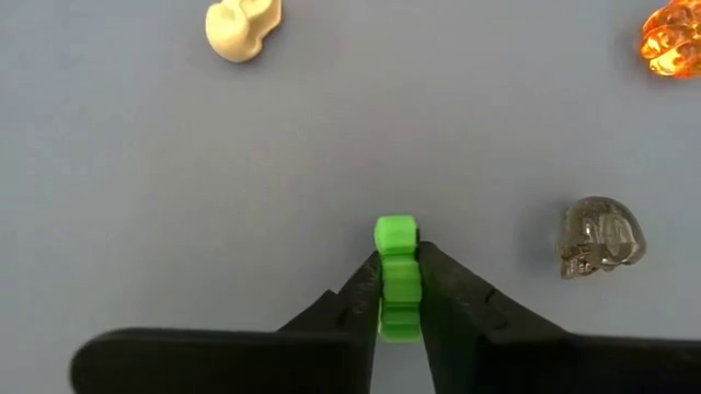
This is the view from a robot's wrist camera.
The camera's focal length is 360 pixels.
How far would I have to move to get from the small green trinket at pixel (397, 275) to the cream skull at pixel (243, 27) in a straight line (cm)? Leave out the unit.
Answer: 7.6
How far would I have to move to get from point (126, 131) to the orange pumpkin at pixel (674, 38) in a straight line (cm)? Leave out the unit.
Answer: 16.1
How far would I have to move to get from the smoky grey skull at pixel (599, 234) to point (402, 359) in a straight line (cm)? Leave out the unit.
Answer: 6.5
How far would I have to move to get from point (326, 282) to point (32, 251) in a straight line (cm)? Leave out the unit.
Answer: 8.9
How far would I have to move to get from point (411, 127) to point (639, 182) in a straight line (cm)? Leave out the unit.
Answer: 7.0
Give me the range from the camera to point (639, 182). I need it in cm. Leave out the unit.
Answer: 10.5
